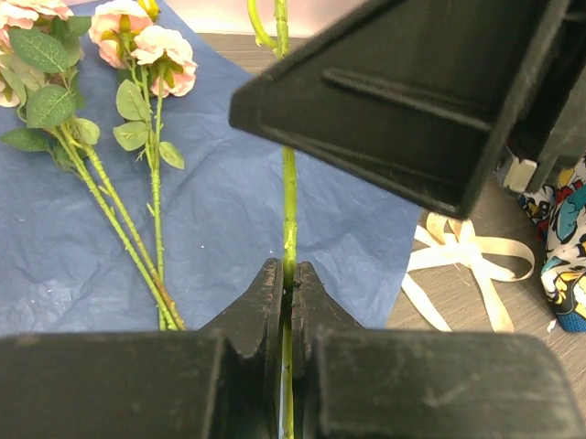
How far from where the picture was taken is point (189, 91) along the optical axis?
19.47 inches

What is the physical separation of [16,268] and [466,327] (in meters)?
0.453

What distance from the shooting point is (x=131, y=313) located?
1.093 feet

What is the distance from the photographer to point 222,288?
1.225ft

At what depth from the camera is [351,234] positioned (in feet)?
1.515

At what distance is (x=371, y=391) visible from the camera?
0.102 ft

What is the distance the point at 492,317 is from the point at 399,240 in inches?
5.67

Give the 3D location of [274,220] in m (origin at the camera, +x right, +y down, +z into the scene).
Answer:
(-0.021, 0.001, 0.435)

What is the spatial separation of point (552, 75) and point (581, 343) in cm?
53.8

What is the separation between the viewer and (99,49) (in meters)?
0.453

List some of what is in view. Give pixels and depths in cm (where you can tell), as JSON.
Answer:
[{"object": "ribbon", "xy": [465, 248], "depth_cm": 50.8}, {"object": "single green stem", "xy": [289, 201]}]

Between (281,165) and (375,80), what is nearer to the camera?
(375,80)

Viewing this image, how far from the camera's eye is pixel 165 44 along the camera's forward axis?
43.4 centimetres

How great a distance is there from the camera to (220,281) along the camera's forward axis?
14.81 inches

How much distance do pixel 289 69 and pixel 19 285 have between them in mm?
308

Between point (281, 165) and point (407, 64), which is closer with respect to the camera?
point (407, 64)

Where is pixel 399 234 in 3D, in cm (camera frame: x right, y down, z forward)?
(13.1, 1.8, 48.6)

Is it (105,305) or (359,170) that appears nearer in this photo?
(359,170)
